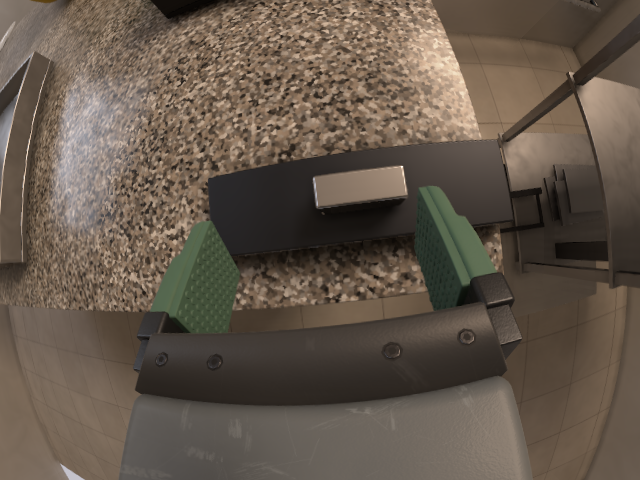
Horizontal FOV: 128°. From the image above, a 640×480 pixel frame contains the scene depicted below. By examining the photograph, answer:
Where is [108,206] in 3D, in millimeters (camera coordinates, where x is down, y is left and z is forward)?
(-41, 257, 280)

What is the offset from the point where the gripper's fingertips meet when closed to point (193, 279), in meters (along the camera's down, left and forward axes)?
(0.017, 0.047, -0.030)

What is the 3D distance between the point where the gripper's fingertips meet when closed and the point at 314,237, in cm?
8.4

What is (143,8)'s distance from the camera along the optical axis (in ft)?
0.956

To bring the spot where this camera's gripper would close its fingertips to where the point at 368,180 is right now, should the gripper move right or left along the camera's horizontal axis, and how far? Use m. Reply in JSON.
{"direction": "right", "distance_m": 0.032}

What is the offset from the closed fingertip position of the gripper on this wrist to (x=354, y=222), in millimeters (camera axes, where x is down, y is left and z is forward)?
(-11, -27, 80)

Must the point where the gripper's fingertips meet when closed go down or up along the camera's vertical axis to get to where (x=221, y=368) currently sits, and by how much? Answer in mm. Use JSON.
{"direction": "down", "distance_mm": 34}

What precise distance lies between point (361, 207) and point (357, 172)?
0.094ft

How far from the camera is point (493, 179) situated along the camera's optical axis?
0.196 m

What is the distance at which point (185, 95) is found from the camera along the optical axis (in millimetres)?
267

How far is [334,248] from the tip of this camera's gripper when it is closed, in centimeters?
11.1

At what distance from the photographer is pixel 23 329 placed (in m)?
1.360

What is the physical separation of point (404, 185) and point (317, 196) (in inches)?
2.20

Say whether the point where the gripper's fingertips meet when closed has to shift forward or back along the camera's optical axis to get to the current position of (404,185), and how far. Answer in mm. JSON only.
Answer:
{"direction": "forward", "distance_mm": 42}

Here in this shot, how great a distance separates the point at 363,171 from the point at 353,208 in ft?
0.099

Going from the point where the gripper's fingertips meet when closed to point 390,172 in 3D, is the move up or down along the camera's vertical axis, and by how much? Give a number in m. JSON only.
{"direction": "up", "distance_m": 0.041}

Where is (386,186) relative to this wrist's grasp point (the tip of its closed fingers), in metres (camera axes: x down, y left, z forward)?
(-0.032, -0.043, 0.044)

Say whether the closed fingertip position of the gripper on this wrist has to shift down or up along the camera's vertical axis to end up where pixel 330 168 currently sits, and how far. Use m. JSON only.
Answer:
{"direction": "up", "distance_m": 0.053}

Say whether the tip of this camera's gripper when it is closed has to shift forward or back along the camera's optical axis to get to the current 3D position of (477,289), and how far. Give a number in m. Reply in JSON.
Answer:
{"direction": "back", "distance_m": 0.060}

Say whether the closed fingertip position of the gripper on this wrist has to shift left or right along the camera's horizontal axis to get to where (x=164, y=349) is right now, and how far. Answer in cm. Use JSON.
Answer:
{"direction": "left", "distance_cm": 4.3}
